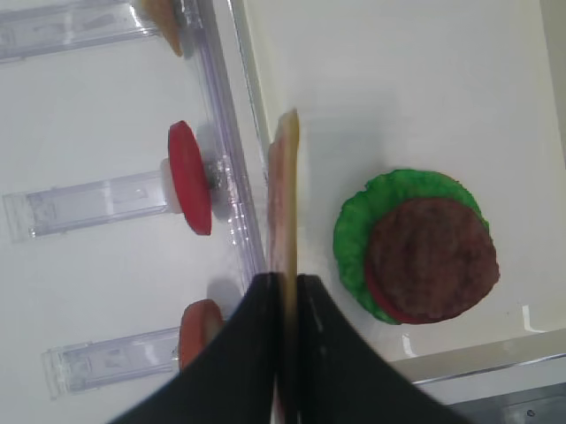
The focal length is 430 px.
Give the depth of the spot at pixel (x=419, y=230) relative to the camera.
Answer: 0.308 meters
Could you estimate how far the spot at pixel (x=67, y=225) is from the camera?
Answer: 0.344 meters
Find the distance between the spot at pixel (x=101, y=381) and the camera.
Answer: 0.349 meters
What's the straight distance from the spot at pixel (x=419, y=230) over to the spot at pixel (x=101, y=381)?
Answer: 0.275 meters
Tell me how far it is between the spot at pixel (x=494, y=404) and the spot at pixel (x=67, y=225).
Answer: 0.371 meters
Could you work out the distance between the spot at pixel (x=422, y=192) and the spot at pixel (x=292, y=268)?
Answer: 0.249 meters
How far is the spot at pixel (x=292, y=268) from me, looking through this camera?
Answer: 0.101 meters
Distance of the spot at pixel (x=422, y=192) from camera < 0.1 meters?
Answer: No
